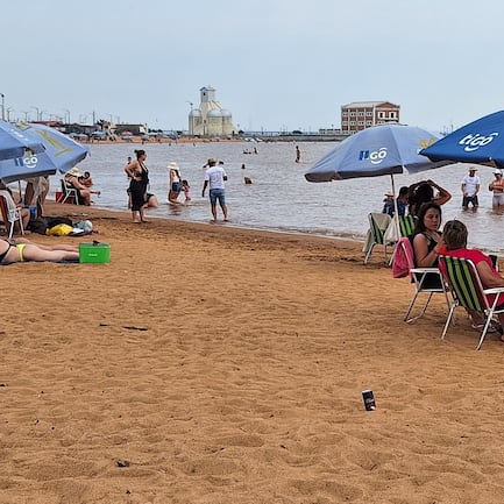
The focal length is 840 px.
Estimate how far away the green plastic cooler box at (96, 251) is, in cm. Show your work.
Endpoints: (78, 252), (110, 252)
True span ≈ 40.5 cm
Apparent span = 110 - 78 = 32 px
Depth = focal length · true span / apparent span = 840 · 40.5 / 32 = 1063.1 cm
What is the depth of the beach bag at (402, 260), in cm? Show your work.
Endpoints: (401, 237), (404, 277)
True span ≈ 34.3 cm
Apparent span = √((404 - 401)² + (277 - 237)²) = 40 px
Depth = focal length · true span / apparent span = 840 · 34.3 / 40 = 720.3 cm
